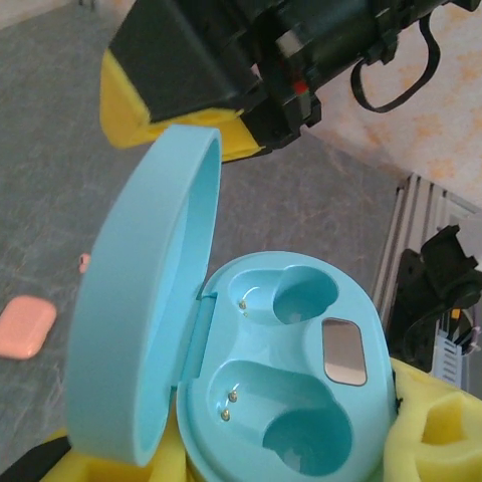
If a curtain were drawn across the photo starting from the right edge, would the pink case seen at x=19, y=331 be hidden before the centre is? Answer: No
To back away from the pink case seen at x=19, y=331, should the gripper move toward the right or left side of the image? Answer: Right
